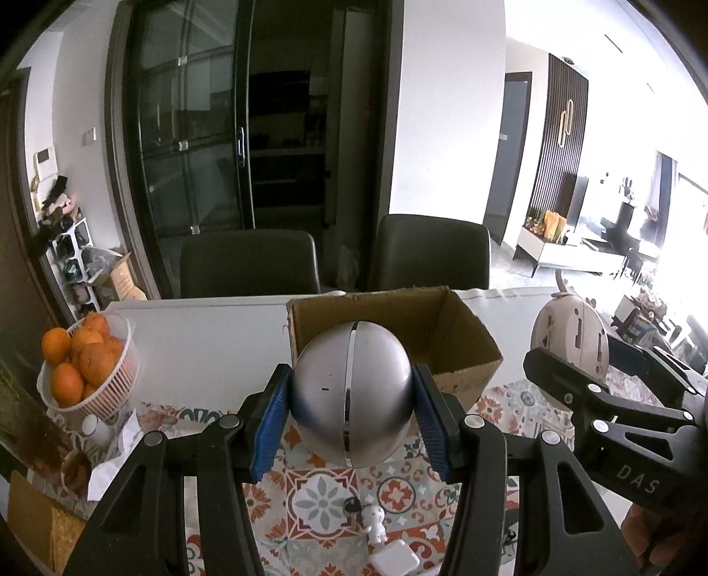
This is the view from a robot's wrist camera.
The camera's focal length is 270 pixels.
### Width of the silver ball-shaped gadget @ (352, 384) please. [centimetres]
Looks like 4.8 centimetres.

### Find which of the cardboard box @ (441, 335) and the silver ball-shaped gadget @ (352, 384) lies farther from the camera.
The cardboard box is further.

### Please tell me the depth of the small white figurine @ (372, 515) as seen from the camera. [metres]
That's 0.237 metres.

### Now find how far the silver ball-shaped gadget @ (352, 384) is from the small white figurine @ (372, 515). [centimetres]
It's about 25.4 centimetres.

